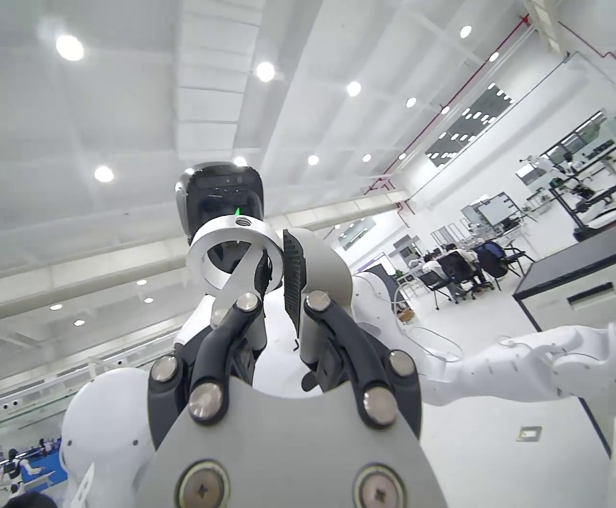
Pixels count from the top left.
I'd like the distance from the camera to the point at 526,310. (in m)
From the lens, the point at 526,310 is about 0.71m away.
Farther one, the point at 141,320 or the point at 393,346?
As for the point at 141,320 and the point at 393,346, the farther away is the point at 141,320.
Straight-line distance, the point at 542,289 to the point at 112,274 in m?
The vector from the point at 542,289 to the point at 112,274 has a length of 5.50m.
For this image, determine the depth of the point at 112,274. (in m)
From the viewpoint of this photo, the point at 112,274 is 4.24m away.
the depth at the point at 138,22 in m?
Measured from the camera, the point at 138,22 is 2.25m away.
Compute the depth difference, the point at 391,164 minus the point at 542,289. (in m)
Along the optical axis, the point at 391,164 is offset behind the point at 542,289 by 6.50m.
